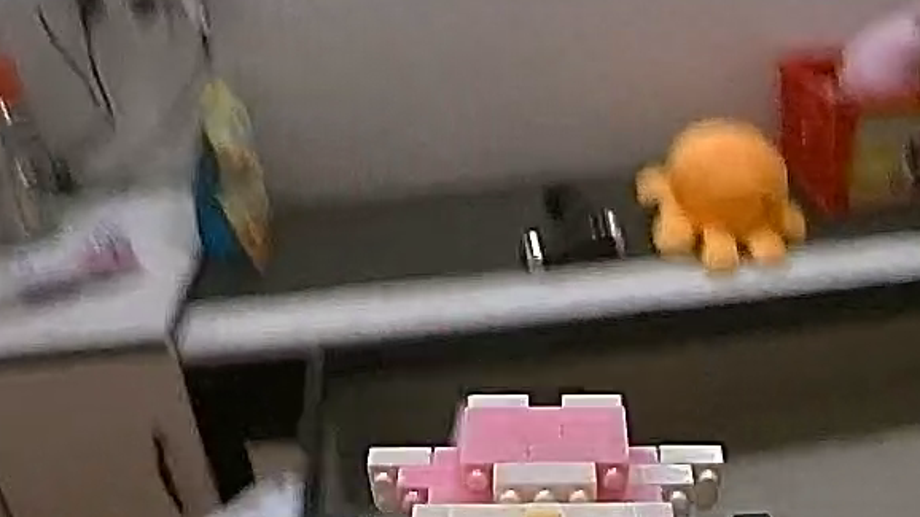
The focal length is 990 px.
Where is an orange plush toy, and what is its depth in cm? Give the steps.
Pixel: (721, 185)
Endpoints: (692, 125), (739, 258)
Size in pixels = √((739 - 692)² + (258 - 125)²) = 141 px
True size ≈ 16.4 cm
Depth = focal length × true size / size in pixels = 990 × 16.4 / 141 = 115.1 cm
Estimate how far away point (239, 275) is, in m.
1.165
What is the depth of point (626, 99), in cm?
134.0
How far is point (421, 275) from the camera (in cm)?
113.7
